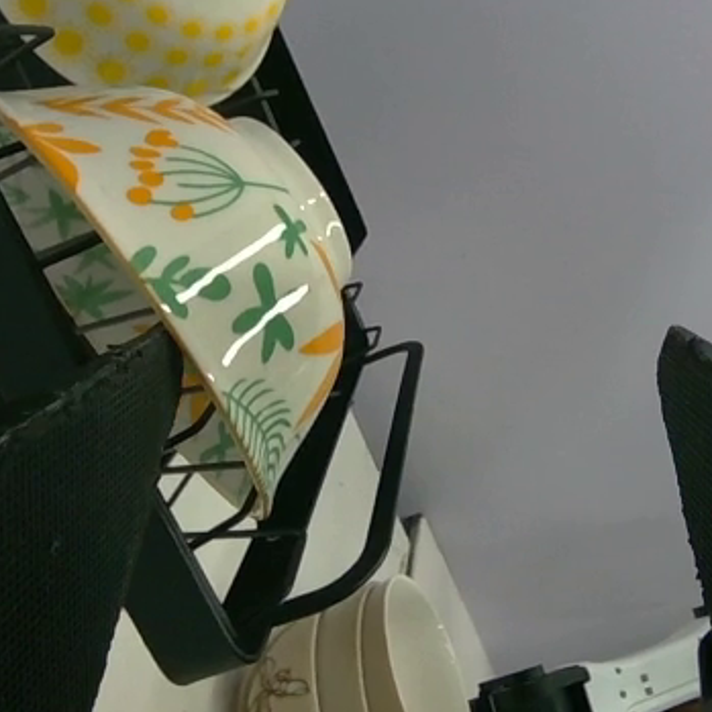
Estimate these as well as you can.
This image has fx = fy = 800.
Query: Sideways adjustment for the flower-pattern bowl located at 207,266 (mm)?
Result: left: 39
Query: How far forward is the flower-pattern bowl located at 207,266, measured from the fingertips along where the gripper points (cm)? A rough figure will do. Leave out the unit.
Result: 2
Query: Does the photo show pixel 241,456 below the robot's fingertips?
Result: yes
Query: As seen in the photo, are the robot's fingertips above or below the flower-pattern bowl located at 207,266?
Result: below
